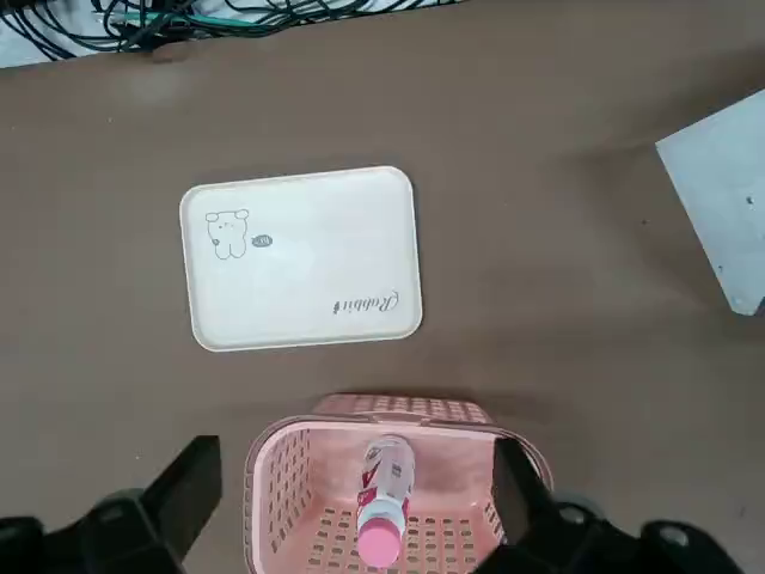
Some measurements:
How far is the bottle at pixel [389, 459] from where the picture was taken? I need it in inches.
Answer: Approx. 21.1 inches.
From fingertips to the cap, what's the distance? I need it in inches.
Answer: Approx. 12.3 inches.
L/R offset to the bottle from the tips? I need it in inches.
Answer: 0.3 inches right.
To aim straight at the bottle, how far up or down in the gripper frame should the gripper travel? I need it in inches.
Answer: 7.4 inches down.
